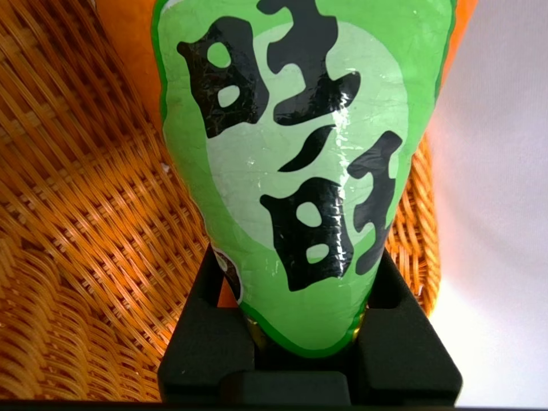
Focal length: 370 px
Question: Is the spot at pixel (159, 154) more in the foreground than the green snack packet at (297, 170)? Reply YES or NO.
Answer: NO

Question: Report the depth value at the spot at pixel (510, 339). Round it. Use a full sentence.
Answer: From where the picture was taken, the spot at pixel (510, 339) is about 29 centimeters away.

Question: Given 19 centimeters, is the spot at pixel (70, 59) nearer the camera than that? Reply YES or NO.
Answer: YES

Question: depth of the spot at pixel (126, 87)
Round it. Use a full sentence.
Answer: Seen from the camera, the spot at pixel (126, 87) lies at a depth of 15 centimeters.

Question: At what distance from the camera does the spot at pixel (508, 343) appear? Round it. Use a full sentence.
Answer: Along the camera's viewing axis, the spot at pixel (508, 343) is 29 centimeters out.

